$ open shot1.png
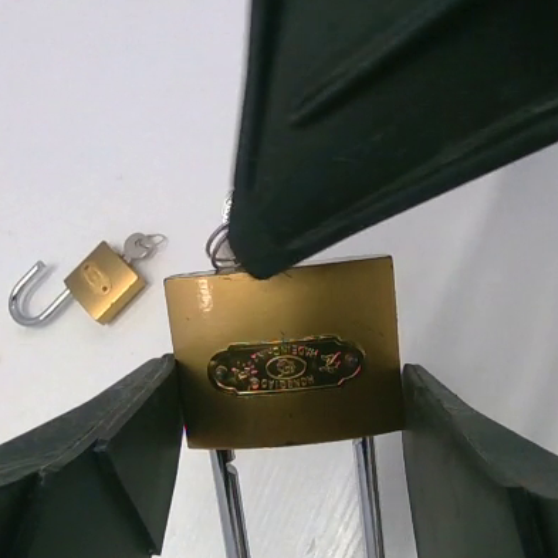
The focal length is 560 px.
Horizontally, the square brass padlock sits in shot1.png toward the left.
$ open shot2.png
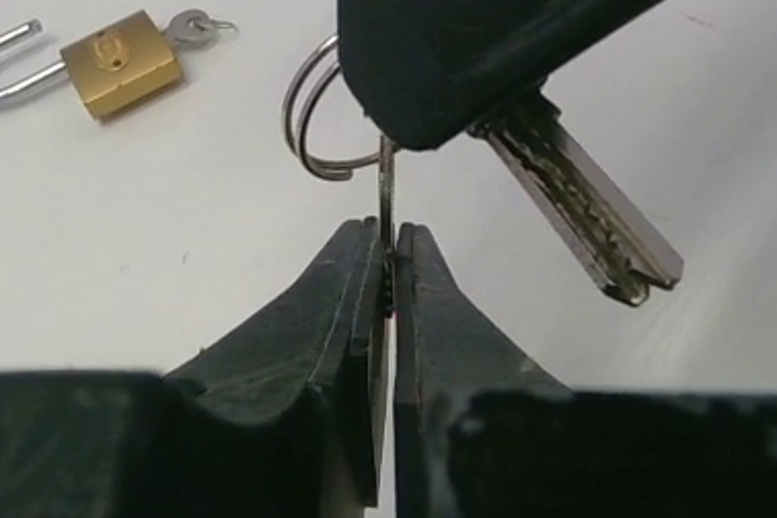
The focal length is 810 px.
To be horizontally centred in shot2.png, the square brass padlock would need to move right.
